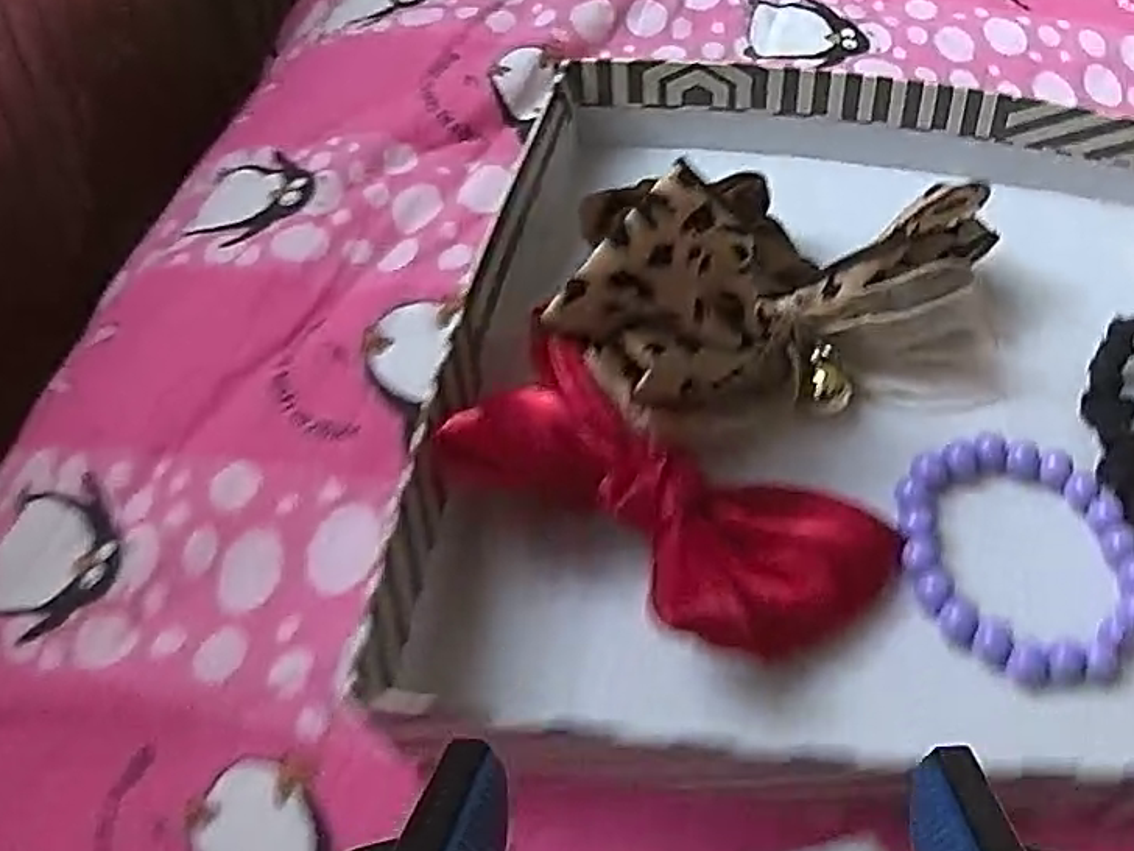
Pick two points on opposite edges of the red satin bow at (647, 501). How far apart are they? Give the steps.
True size ≈ 9.8 cm
Edge pixels: (477, 405), (858, 621)
Size in pixels = √((858 - 477)² + (621 - 405)²) = 438 px
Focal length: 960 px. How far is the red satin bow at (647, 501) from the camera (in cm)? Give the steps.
Depth = focal length × true size / size in pixels = 960 × 9.8 / 438 = 21.5 cm
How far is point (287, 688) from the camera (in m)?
0.20
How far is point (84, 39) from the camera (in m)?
0.36
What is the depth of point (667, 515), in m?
0.20
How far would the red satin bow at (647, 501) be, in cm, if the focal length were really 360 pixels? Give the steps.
Depth = focal length × true size / size in pixels = 360 × 9.8 / 438 = 8.1 cm
